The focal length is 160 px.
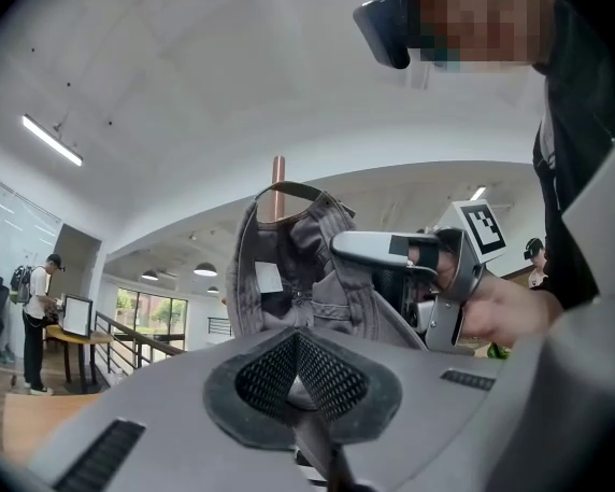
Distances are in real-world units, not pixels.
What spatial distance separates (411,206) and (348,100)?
118.28 inches

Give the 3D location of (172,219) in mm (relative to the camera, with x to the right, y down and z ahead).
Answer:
(-1405, -288, 1375)

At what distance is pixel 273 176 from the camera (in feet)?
1.248

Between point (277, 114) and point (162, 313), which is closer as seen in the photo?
point (277, 114)

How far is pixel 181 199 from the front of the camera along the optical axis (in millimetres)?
1487

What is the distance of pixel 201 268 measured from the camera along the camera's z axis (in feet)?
9.976

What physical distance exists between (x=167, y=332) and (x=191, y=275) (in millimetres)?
3065

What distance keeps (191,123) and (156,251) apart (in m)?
4.856

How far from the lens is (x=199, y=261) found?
5731mm

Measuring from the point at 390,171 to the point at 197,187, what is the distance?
1810mm

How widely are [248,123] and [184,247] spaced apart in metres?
4.824

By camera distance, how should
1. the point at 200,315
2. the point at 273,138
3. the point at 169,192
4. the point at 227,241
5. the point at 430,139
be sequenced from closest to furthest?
the point at 430,139 < the point at 273,138 < the point at 169,192 < the point at 227,241 < the point at 200,315

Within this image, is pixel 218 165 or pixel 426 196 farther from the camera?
pixel 426 196

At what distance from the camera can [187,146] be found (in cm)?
198.9

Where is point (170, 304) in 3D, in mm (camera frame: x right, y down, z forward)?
(-6013, 2575, 5556)

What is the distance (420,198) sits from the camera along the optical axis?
124.85 inches

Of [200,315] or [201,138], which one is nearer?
[201,138]

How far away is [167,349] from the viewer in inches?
35.61

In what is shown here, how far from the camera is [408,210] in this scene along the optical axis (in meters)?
3.598

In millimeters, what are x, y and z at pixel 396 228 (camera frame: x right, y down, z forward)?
(2629, -512, 4502)

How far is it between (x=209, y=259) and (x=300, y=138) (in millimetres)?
6200

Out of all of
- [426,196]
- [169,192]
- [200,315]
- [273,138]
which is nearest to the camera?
[273,138]

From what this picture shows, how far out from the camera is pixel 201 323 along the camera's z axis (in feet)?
22.475
